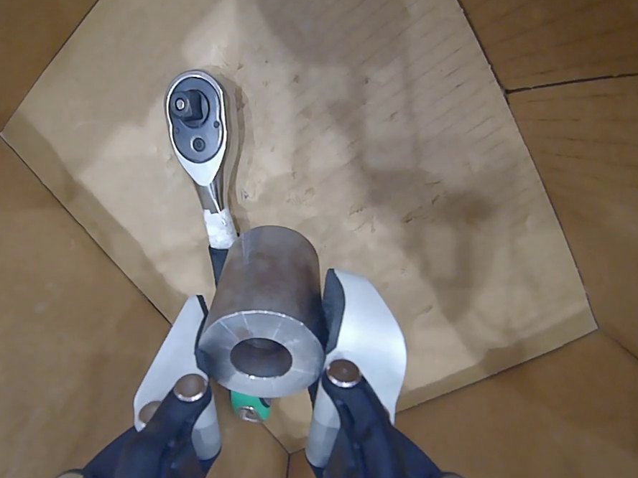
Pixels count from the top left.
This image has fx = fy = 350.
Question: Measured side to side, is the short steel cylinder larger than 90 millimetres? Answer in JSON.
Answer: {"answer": false}

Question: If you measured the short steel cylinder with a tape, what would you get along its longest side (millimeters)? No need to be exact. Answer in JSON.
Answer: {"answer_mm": 58}

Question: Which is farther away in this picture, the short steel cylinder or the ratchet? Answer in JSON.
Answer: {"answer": "ratchet"}

